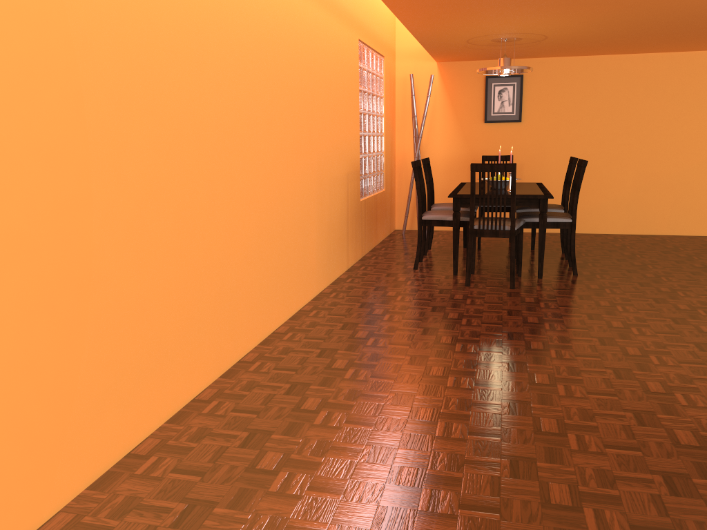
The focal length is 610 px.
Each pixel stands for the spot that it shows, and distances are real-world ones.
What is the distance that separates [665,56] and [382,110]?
2.67m

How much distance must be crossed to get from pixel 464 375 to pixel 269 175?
52.5 inches

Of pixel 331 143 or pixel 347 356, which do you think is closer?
pixel 347 356

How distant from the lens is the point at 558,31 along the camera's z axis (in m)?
4.49

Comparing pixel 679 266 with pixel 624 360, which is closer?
pixel 624 360

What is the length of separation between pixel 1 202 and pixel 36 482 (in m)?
0.70

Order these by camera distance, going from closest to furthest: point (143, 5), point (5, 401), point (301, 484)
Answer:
1. point (5, 401)
2. point (301, 484)
3. point (143, 5)

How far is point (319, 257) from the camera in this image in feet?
12.7

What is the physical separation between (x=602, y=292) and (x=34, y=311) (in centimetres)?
329

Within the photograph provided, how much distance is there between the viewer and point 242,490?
1.71 m

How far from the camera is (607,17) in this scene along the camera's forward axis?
399 cm

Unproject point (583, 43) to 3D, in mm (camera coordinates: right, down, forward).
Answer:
(1911, -1842, 5096)

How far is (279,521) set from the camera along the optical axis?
5.13 ft

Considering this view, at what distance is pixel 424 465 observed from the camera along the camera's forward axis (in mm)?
1822

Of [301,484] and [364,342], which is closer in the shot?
[301,484]

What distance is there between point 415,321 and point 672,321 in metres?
1.34

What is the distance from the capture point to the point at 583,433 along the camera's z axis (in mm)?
2008

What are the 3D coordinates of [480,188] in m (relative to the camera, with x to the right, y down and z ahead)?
(0.81, -0.49, 3.89)

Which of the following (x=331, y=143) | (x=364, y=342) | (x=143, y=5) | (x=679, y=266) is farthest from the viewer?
(x=679, y=266)

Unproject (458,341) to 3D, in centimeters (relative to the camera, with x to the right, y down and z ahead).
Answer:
(50, 37, 293)

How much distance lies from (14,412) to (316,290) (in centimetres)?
246

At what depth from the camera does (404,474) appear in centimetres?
177

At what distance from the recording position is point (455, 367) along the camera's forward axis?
260 centimetres
